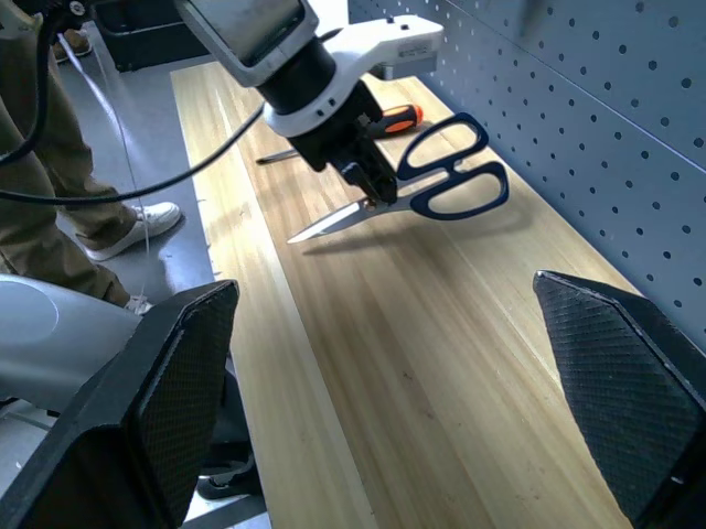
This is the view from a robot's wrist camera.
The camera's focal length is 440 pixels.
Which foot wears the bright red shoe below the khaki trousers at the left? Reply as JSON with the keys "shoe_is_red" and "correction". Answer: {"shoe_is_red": false, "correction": "The shoes below the khaki trousers are white, not bright red."}
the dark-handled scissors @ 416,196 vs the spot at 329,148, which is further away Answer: the dark-handled scissors @ 416,196
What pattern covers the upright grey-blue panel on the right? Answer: Rows of small round holes
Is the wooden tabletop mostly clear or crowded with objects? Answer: The wooden tabletop is mostly clear.
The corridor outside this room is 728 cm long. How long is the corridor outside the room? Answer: 728 cm
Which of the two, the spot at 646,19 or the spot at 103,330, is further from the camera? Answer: the spot at 103,330
